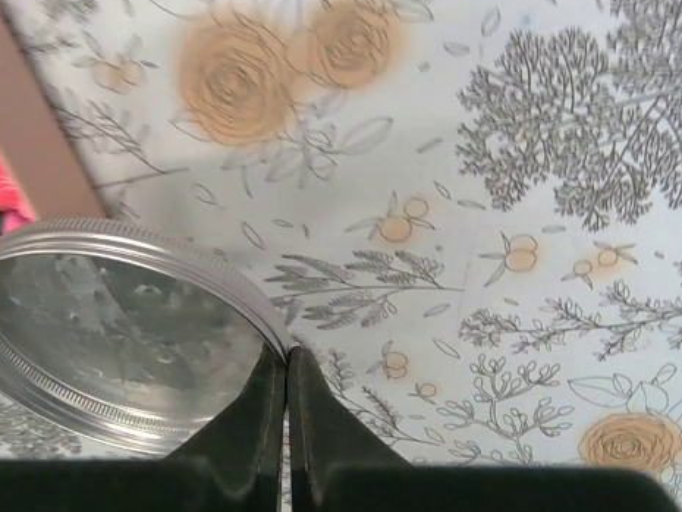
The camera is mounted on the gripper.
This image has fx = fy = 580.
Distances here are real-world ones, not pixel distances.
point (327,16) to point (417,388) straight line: 15.1 cm
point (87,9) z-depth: 19.6 cm
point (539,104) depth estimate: 19.7 cm
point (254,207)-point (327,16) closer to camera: point (327,16)
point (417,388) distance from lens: 25.0 cm
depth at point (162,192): 22.2 cm
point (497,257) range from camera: 22.1 cm
